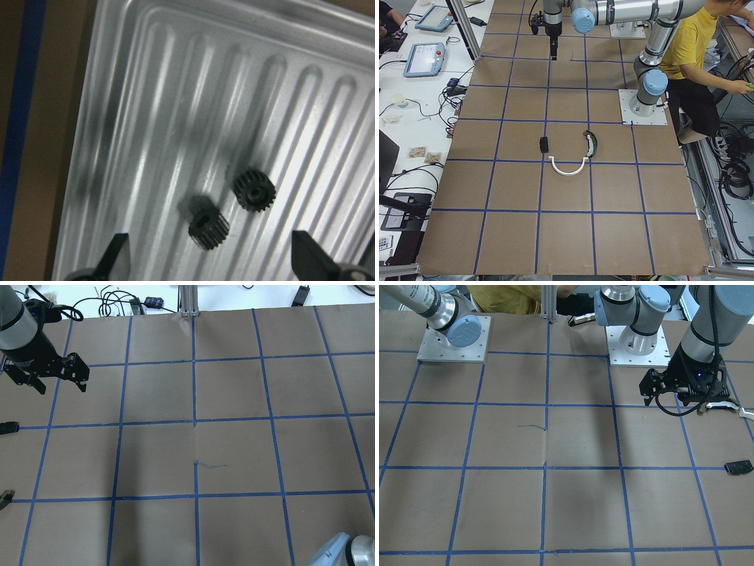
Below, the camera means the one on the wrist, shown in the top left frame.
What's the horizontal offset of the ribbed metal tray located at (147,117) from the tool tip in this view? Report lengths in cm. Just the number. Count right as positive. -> -3.4
